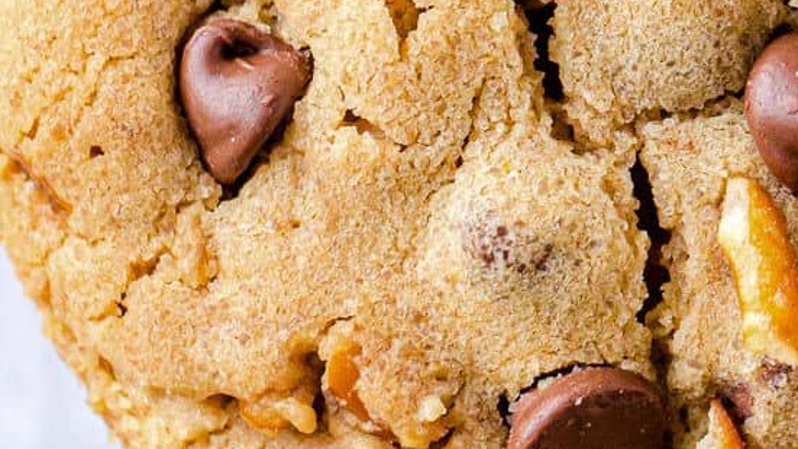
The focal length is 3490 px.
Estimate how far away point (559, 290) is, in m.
0.234
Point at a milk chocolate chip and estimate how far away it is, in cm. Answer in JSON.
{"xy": [584, 436], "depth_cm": 23.0}
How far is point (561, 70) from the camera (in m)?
0.238
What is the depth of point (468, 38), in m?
0.235
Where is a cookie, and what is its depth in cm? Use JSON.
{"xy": [643, 35], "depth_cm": 23.6}
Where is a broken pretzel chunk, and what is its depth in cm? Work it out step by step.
Position in the image: (763, 275)
Edges: (737, 178), (790, 367)
Size in pixels = √((790 − 737)² + (367 − 178)²) = 196 px
Real size ≈ 1.3 cm
Depth = focal length × real size / size in pixels = 3490 × 1.3 / 196 = 23.1 cm
